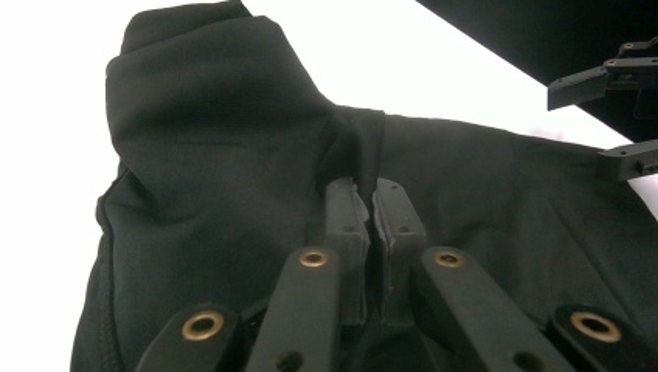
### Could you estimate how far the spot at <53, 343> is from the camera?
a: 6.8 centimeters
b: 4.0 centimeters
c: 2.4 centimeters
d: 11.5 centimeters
d

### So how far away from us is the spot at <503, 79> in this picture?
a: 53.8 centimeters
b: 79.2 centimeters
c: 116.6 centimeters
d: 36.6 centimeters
d

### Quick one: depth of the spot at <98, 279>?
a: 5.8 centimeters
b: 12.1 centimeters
b

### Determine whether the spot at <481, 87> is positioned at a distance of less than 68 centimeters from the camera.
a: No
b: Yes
b

